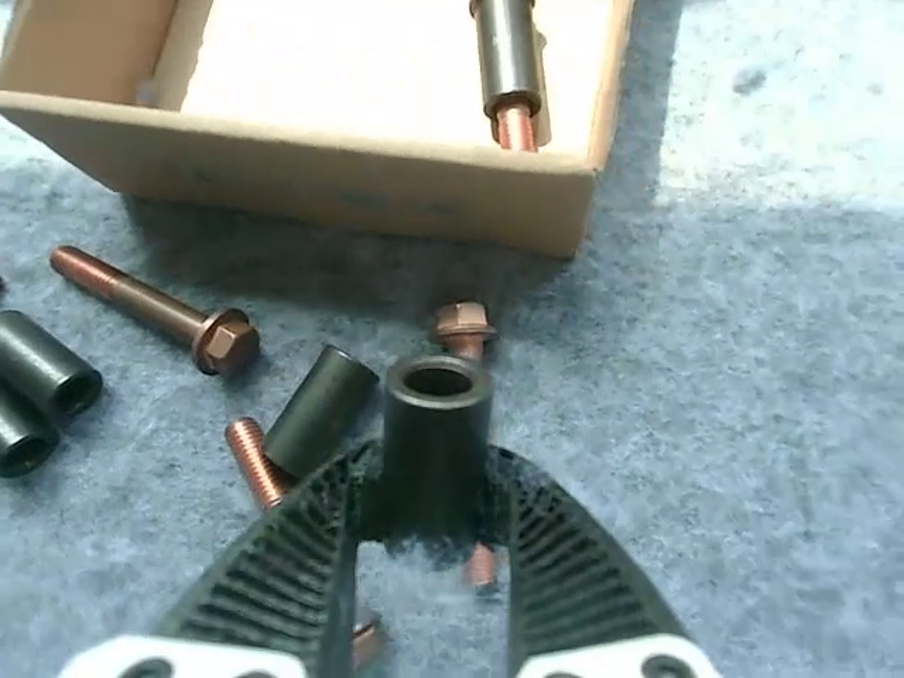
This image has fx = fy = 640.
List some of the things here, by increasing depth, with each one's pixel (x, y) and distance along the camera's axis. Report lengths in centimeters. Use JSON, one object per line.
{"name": "copper hex bolt", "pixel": [464, 329], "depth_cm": 17.4}
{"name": "copper hex bolt", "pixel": [269, 485], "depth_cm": 17.6}
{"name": "copper hex bolt", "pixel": [225, 342], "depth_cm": 17.9}
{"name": "copper hex bolt", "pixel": [514, 122], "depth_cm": 18.9}
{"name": "cardboard box", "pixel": [365, 115], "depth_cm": 20.8}

